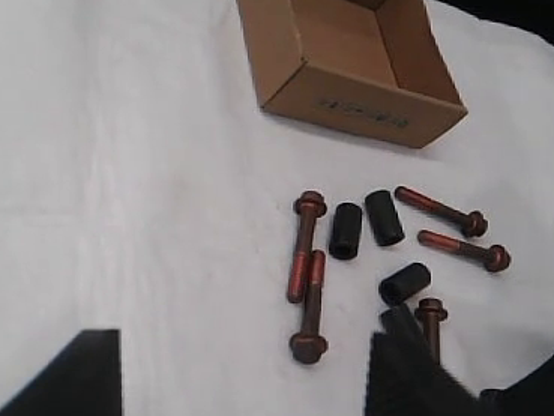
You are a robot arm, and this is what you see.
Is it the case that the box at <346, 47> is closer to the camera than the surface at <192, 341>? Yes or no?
No.
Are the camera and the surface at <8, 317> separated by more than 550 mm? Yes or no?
No.
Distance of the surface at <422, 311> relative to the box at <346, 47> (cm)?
22.0 cm.
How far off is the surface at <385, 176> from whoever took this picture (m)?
0.525 m.
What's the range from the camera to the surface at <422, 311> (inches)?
18.4 in.
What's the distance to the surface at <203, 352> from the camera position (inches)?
14.6 in.
